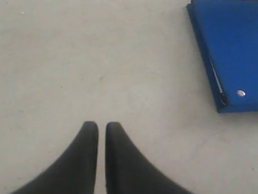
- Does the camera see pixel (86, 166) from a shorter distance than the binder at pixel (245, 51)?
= yes
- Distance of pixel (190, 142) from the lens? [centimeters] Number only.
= 29
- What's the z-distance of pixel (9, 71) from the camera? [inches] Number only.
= 11
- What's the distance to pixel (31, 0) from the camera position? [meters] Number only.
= 0.33
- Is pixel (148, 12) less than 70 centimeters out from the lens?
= yes
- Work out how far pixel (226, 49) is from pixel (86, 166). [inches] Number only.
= 11
